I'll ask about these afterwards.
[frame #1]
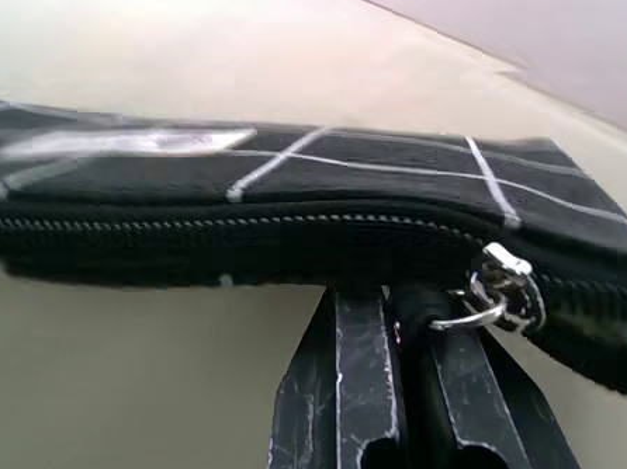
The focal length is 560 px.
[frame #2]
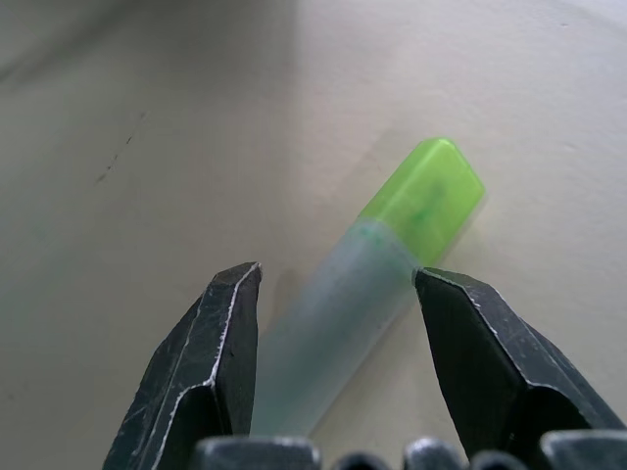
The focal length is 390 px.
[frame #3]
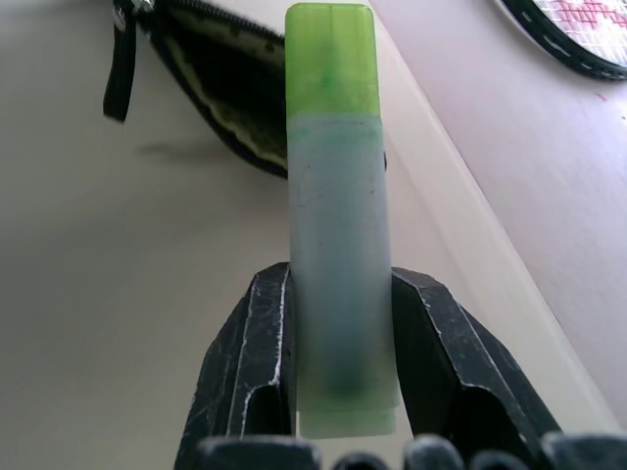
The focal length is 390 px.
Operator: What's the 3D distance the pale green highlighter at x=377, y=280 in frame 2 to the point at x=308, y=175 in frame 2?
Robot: 4.7 cm
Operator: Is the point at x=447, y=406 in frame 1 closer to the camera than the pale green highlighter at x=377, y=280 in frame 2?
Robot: yes
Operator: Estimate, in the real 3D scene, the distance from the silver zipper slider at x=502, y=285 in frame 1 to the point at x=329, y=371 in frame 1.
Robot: 2.6 cm
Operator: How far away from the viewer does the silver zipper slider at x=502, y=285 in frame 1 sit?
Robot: 7.3 cm
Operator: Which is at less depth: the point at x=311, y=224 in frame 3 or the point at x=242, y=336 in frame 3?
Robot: the point at x=242, y=336 in frame 3
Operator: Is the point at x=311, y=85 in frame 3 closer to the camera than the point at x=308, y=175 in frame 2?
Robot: yes
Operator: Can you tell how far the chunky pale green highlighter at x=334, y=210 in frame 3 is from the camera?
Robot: 8.6 cm
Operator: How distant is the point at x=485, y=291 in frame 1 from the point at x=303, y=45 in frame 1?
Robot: 16.6 cm
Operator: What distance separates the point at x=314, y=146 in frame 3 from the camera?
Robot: 8.8 cm
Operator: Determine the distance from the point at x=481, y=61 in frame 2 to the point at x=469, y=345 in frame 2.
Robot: 12.5 cm
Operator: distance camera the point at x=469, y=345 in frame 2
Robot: 7.1 cm
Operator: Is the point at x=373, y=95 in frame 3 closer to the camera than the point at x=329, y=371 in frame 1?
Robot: no
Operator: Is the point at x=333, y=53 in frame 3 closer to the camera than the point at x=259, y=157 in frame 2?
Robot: yes
